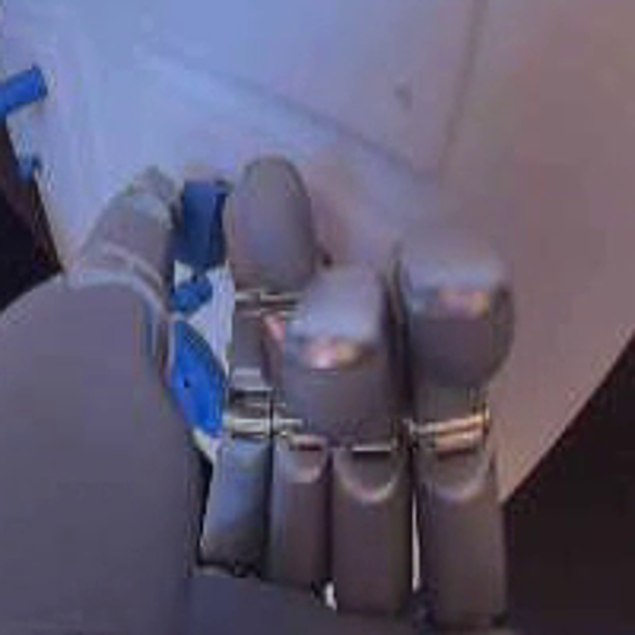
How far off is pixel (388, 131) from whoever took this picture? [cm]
about 9.5 cm
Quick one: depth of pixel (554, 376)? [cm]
about 10.1 cm
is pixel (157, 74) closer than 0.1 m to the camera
no
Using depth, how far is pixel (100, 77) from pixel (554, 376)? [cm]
about 19.9 cm
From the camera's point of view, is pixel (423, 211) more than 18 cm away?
no
